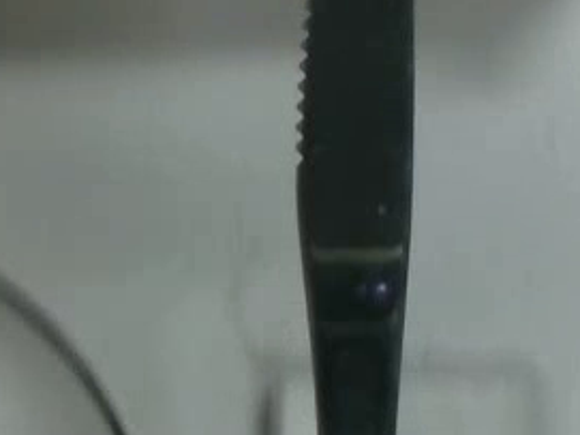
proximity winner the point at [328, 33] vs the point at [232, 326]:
The point at [328, 33].
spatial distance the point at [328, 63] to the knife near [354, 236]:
0.022 meters.
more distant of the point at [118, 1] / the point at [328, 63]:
The point at [118, 1].
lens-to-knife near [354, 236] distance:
0.169 meters.
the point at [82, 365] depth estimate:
0.321 meters.
